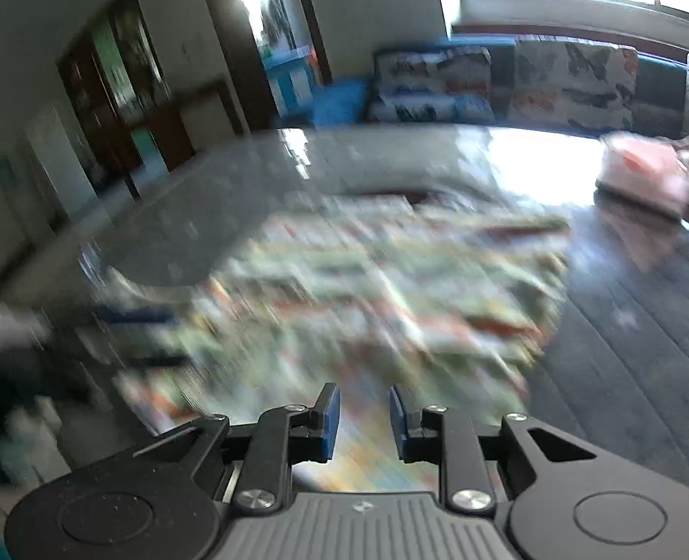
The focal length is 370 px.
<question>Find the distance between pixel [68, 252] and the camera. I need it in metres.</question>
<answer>2.86 metres</answer>
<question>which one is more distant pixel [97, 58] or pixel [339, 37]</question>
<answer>Pixel [97, 58]</answer>
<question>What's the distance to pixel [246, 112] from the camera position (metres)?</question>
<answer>2.58 metres</answer>
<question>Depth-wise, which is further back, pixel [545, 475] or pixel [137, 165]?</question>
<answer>Pixel [137, 165]</answer>
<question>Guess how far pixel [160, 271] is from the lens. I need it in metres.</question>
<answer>0.45 metres</answer>
